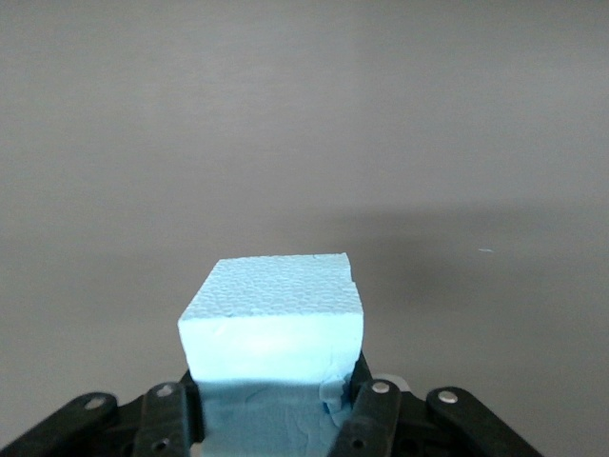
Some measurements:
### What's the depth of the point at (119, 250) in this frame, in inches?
roughly 16 inches

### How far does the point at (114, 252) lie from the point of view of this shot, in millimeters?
roughly 412 millimeters

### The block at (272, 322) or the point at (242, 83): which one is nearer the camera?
the block at (272, 322)

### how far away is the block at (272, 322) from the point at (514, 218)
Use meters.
roughly 0.36 meters

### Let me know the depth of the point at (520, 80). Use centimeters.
roughly 35 centimeters

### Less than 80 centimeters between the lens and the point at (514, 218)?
yes

